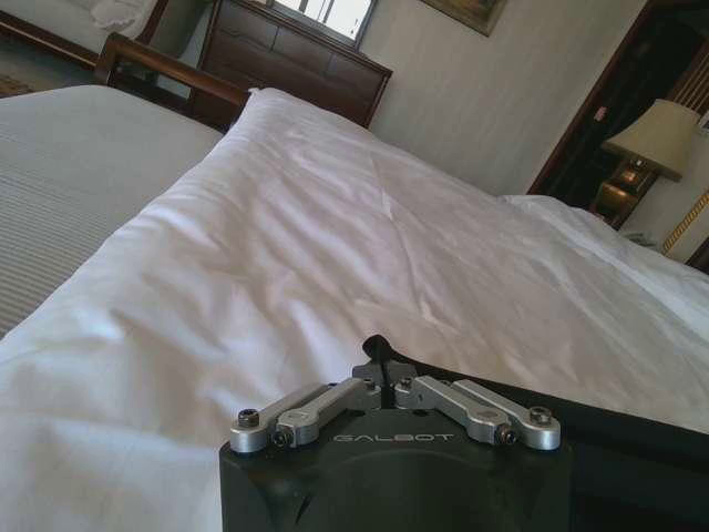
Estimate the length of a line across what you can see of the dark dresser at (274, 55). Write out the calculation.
Real size: about 114.7 cm
Edges: (208, 27), (379, 100)
Size in pixels = sqrt((379 - 208)^2 + (100 - 27)^2) = 186 px
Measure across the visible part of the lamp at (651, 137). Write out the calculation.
Real size: about 32.0 cm
Edges: (642, 159), (669, 101)
Size in pixels = sqrt((669 - 642)^2 + (159 - 101)^2) = 64 px
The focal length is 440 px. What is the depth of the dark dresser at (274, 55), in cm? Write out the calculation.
Depth = focal length * real size / size in pixels = 440 * 114.7 / 186 = 271.3 cm
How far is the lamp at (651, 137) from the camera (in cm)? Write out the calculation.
Depth = focal length * real size / size in pixels = 440 * 32.0 / 64 = 220.0 cm
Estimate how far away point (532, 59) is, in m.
3.300
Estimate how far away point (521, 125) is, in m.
3.521
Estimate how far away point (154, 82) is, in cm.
306.7
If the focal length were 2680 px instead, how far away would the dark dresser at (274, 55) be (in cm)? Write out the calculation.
Depth = focal length * real size / size in pixels = 2680 * 114.7 / 186 = 1652.7 cm
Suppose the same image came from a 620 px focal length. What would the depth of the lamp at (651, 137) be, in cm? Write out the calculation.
Depth = focal length * real size / size in pixels = 620 * 32.0 / 64 = 310.0 cm
